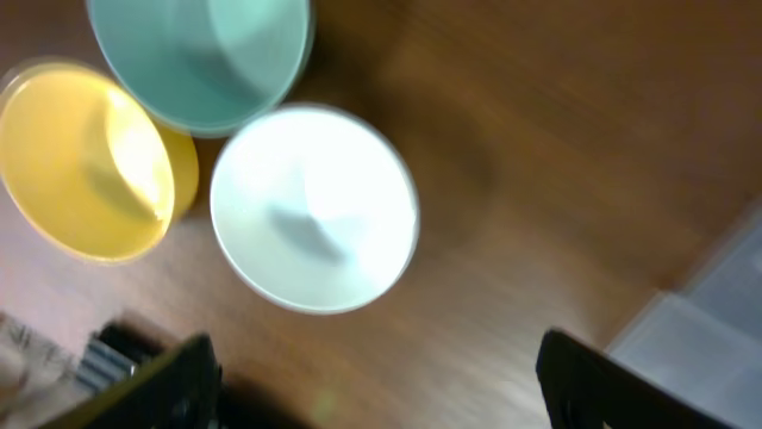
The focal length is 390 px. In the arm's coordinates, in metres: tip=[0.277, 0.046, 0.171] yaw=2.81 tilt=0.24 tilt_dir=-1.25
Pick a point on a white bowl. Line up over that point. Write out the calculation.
White bowl: at (313, 203)
Where the gripper would land: (415, 215)
Error right in the image: about -0.074 m
Error up in the image: about -0.005 m (as if seen from straight overhead; perspective puts the point's pixel above the landing spot)
Image right, in the arm's axes = (cos(yaw), sin(yaw)) = (cos(2.81), sin(2.81)) = (-0.946, 0.326)
Image up, in the arm's axes = (-sin(yaw), cos(yaw)) = (-0.326, -0.946)
Move = error right * image right + error up * image up = -0.074 * (-0.946, 0.326) + (-0.005) * (-0.326, -0.946) = (0.072, -0.019) m
Goal = tip + move = (0.277, 0.046) + (0.072, -0.019) = (0.349, 0.027) m
Length of the move = sqrt(0.072^2 + (-0.019)^2) = 0.074 m
Lined up before the move (within 0.02 m)? 0.074 >= 0.02, so no
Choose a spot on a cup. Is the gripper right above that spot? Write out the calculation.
Cup: at (99, 168)
Where the gripper would land: (415, 215)
Error right in the image: about -0.245 m
Error up in the image: about 0.014 m
Image right, in the arm's axes = (cos(yaw), sin(yaw)) = (cos(2.81), sin(2.81)) = (-0.946, 0.326)
Image up, in the arm's axes = (-sin(yaw), cos(yaw)) = (-0.326, -0.946)
Move = error right * image right + error up * image up = -0.245 * (-0.946, 0.326) + 0.014 * (-0.326, -0.946) = (0.227, -0.093) m
Goal = tip + move = (0.277, 0.046) + (0.227, -0.093) = (0.504, -0.047) m
Length of the move = sqrt(0.227^2 + (-0.093)^2) = 0.245 m
Lined up (within 0.02 m)? 0.245 >= 0.02, so no
